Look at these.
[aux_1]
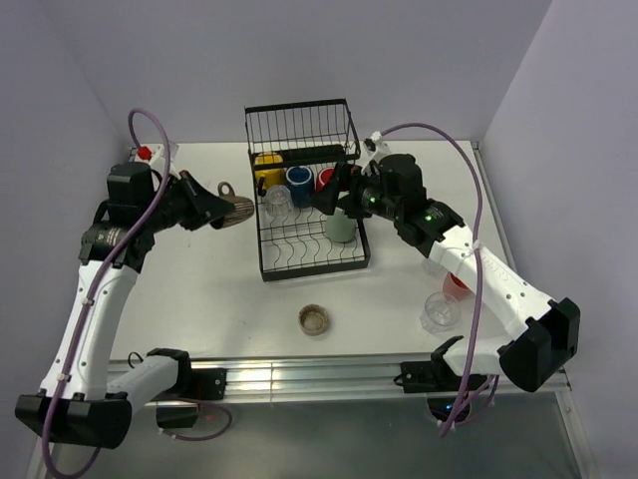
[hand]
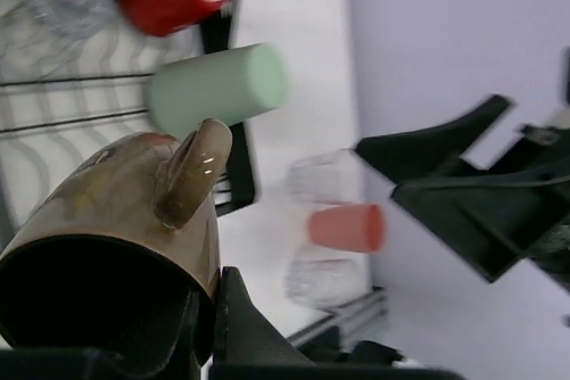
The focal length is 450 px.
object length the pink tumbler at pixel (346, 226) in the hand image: 4.8 in
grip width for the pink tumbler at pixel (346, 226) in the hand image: 2.7 in
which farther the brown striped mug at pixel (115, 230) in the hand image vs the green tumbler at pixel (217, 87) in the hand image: the green tumbler
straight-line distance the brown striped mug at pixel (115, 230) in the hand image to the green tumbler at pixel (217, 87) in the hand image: 13.0 in
